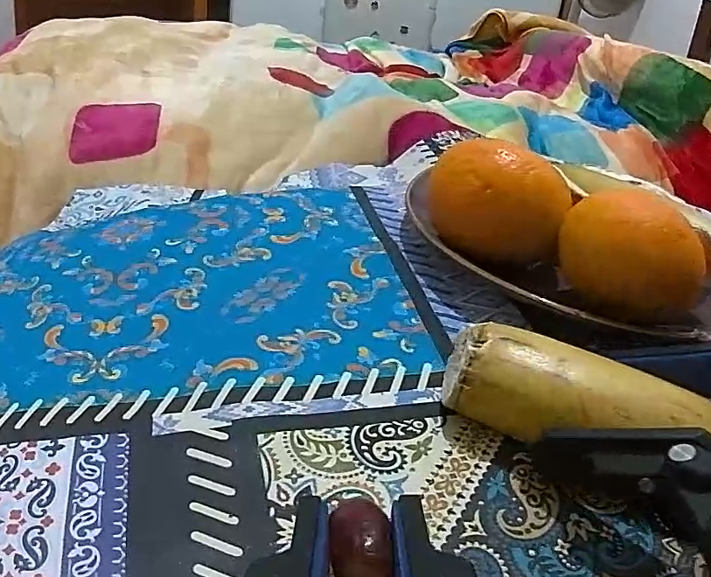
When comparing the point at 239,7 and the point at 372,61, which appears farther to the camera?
the point at 239,7

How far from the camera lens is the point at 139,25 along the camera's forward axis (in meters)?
0.67

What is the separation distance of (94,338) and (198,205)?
0.362ft

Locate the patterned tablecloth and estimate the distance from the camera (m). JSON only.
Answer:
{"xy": [186, 302], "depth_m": 0.217}

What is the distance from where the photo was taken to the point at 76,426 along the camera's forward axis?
156 mm

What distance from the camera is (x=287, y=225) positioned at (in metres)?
0.27

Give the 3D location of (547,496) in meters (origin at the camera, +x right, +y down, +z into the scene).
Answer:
(0.059, 0.061, 0.147)

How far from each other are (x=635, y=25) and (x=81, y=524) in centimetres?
225.1

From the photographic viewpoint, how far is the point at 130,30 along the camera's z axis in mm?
648

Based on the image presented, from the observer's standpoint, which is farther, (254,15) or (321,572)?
(254,15)

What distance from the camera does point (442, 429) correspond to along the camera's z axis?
0.551 feet

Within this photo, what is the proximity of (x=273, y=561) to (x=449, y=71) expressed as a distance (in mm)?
1082

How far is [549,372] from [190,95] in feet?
1.64

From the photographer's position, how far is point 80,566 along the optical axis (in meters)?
0.11

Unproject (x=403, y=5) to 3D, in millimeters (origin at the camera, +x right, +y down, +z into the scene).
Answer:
(150, -938, 1590)

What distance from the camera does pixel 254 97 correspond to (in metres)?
0.53

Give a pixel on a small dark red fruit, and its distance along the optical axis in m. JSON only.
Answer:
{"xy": [361, 566], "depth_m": 0.108}

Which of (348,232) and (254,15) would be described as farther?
(254,15)

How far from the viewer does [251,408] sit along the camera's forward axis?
168 millimetres
